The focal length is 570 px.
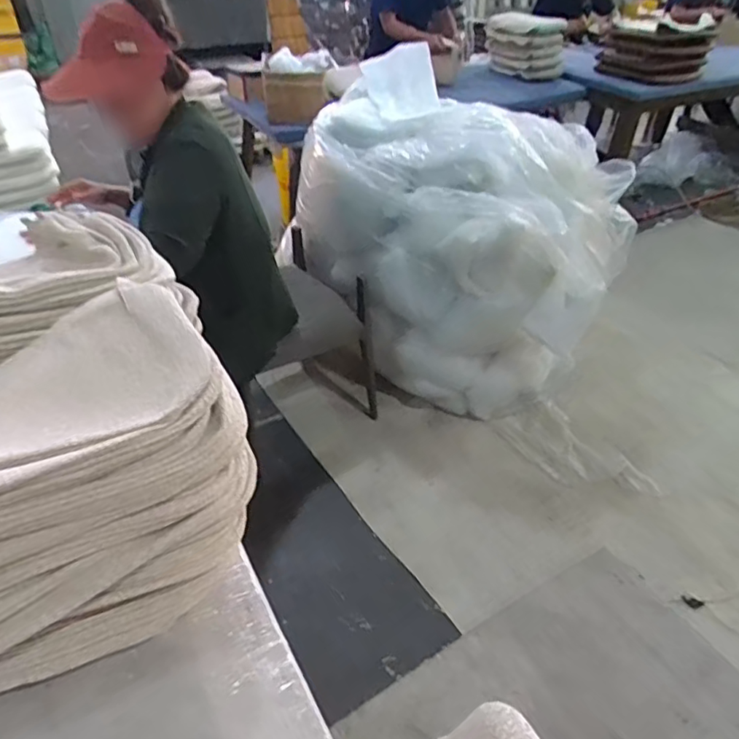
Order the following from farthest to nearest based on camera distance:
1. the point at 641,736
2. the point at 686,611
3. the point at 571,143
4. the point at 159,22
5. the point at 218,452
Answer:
1. the point at 571,143
2. the point at 686,611
3. the point at 641,736
4. the point at 159,22
5. the point at 218,452

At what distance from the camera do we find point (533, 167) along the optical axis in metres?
1.536

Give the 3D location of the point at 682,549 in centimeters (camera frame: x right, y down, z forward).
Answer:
(90.9, 52.4, 164.4)

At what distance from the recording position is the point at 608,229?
66.68 inches

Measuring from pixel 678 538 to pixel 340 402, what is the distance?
1.133 metres

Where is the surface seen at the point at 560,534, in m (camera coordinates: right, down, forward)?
(0.572, 0.493, 1.691)

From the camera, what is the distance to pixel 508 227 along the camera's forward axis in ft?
4.855

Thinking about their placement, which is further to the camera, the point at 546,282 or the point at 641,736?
the point at 546,282

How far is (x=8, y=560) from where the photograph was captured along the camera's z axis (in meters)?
0.494

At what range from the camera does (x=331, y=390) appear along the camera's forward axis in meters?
2.019

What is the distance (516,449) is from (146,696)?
149.2 centimetres

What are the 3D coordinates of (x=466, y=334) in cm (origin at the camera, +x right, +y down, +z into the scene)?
(30.3, -11.1, 177.7)

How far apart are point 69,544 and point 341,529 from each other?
1.208 meters

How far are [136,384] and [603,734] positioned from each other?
52.35 inches

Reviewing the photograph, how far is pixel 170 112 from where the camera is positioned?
1.227 m

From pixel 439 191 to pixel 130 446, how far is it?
1.191m

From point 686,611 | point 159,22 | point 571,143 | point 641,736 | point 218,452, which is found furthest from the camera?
point 571,143

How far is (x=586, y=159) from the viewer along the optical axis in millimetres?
1628

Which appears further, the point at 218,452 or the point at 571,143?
the point at 571,143

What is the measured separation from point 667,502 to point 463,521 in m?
0.657

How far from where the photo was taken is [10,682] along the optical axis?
0.600 m

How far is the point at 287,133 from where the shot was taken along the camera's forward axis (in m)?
2.264

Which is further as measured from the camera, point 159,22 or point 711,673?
point 711,673
